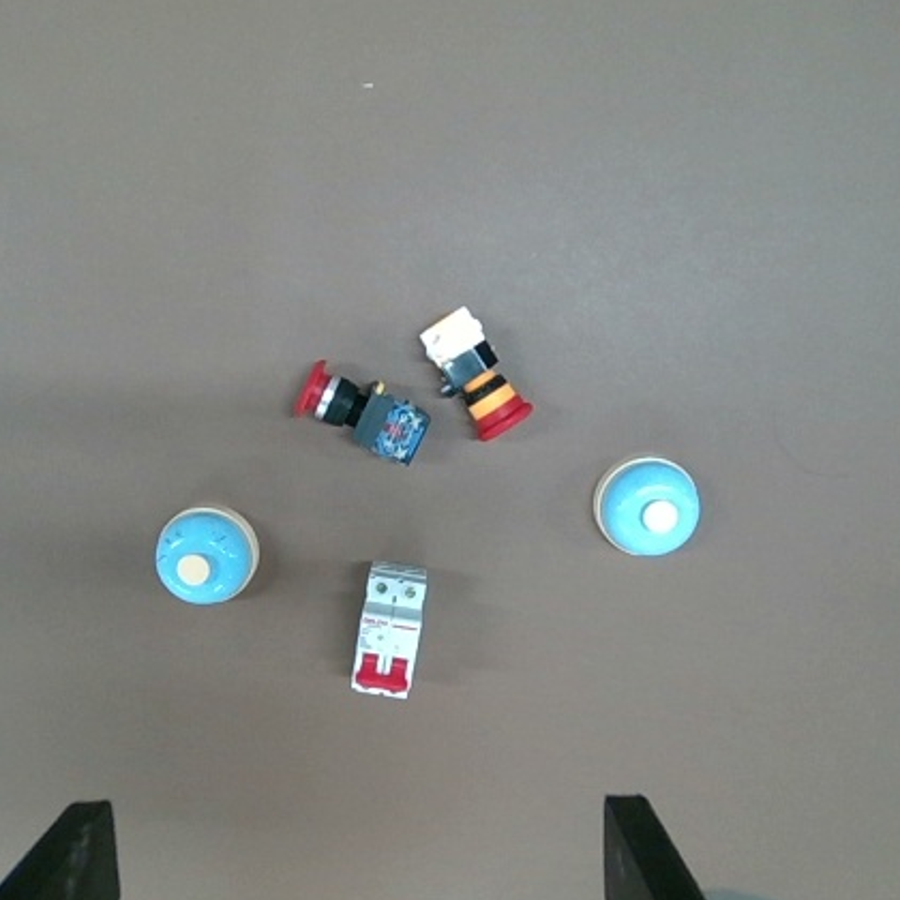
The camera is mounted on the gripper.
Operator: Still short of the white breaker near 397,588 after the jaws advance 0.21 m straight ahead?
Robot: Yes
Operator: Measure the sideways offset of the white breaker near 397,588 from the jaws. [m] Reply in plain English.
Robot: About 0.004 m right, I think.
